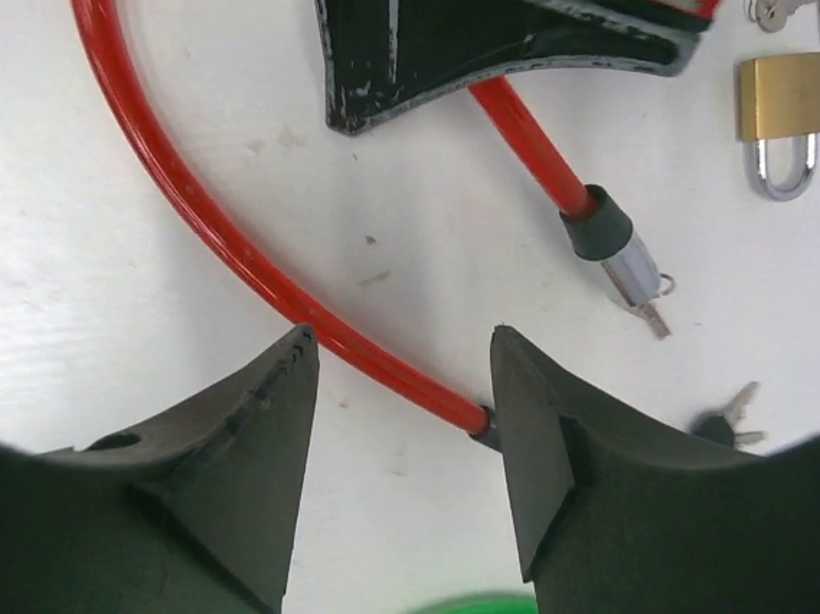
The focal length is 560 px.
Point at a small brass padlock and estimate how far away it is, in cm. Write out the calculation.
Pixel: (781, 88)
Edges: (780, 56), (788, 200)
Apparent size = sqrt((788 - 780)^2 + (200 - 56)^2) = 144 px
Real size ≈ 7.3 cm
Distance from the camera = focal length * real size / apparent size = 560 * 7.3 / 144 = 28.4 cm
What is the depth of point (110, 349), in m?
0.217
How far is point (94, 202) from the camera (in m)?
0.210
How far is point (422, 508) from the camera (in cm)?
26.2
